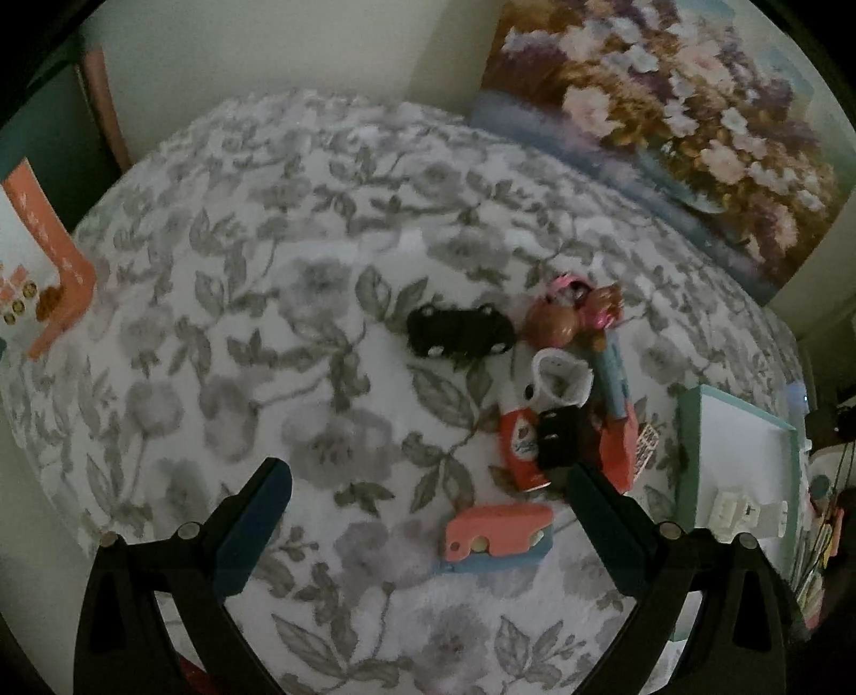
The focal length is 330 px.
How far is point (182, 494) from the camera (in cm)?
17.1
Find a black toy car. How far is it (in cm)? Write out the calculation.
Position in the image: (471, 334)
Opposite edges: (407, 331), (514, 332)
Size in the image = √((514 − 407)² + (332 − 331)²) = 107 px
True size ≈ 7.5 cm
Distance from the camera = focal length × true size / size in the image = 330 × 7.5 / 107 = 23.1 cm
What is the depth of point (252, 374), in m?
0.211
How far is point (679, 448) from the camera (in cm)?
22.8
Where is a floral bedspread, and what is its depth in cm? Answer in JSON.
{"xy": [266, 254], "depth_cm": 25.1}
